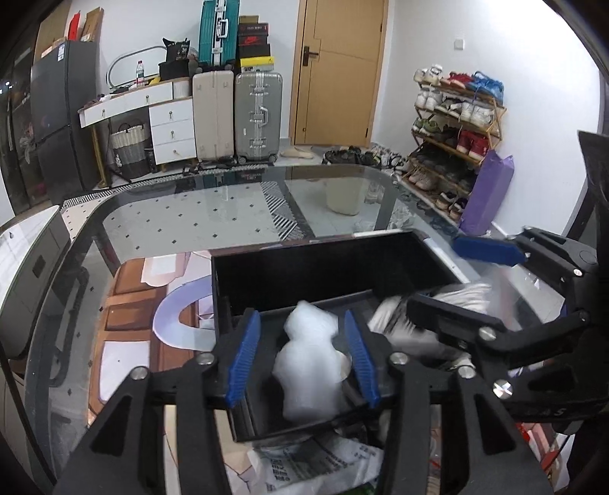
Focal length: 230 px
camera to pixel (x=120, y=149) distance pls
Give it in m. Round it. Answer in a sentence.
From the lens, pixel (x=120, y=149) is about 1.3 m away.
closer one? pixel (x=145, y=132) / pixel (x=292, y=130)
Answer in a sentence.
Measured from the camera, the closer of pixel (x=145, y=132) and pixel (x=292, y=130) is pixel (x=145, y=132).
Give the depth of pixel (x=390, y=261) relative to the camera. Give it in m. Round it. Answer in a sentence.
Looking through the camera, pixel (x=390, y=261) is about 0.2 m away.
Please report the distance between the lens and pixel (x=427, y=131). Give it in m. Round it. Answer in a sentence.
From the look of it, pixel (x=427, y=131) is 1.4 m from the camera.
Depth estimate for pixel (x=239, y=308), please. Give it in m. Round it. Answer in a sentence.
Seen from the camera, pixel (x=239, y=308) lies at a depth of 0.2 m.
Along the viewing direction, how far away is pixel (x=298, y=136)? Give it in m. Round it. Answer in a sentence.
The distance from the camera to pixel (x=298, y=136) is 2.2 m.
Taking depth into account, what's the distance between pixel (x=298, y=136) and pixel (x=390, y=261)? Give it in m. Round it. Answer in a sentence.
A string stretched from pixel (x=298, y=136) to pixel (x=390, y=261) would measure 2.3 m.
